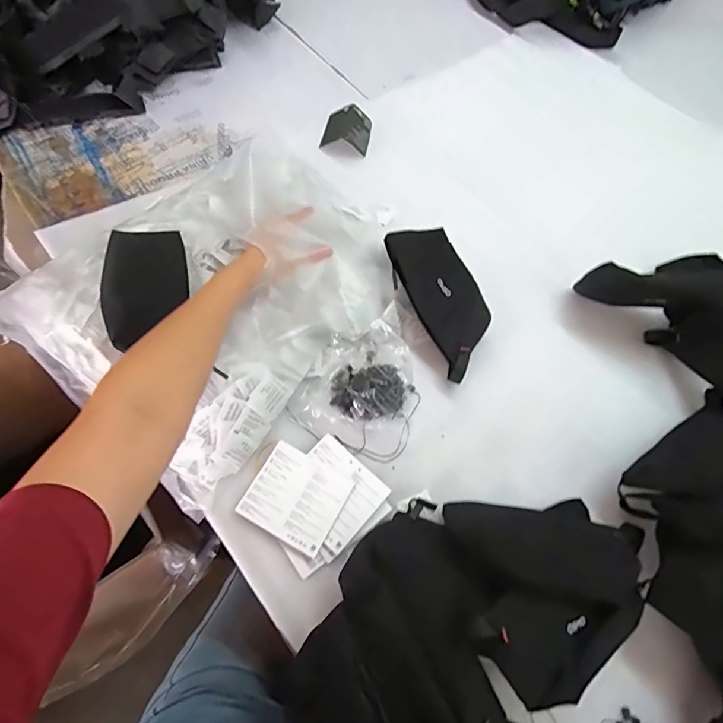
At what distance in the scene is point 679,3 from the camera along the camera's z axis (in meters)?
1.078

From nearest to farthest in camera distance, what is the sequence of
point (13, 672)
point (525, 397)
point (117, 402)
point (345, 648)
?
point (13, 672) → point (117, 402) → point (345, 648) → point (525, 397)

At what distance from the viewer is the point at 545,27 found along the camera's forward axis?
0.966 m

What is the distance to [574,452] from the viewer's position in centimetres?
54.6

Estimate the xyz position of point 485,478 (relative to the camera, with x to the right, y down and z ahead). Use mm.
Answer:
(148, 140, 526)

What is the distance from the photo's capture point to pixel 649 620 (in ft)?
1.473

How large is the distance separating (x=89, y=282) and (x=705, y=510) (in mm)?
722

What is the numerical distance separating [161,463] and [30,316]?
343 mm

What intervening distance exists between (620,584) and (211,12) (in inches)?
43.29

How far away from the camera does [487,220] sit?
724 mm

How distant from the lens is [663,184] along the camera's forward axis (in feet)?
2.502

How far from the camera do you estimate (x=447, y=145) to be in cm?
79.0

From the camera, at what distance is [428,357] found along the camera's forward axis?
58.2 cm

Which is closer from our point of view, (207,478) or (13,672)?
(13,672)

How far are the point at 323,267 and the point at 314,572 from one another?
350 millimetres

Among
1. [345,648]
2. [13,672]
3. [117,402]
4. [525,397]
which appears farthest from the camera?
[525,397]

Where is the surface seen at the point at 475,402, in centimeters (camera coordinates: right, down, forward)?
(14.8, 5.4, 57.3)

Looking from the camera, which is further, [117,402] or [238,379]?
[238,379]

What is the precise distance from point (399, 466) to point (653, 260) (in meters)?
0.523

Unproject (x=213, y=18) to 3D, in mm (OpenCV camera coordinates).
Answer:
(-281, -652, 839)

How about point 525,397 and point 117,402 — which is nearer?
point 117,402

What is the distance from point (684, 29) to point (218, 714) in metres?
1.664

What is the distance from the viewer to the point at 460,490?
0.514m
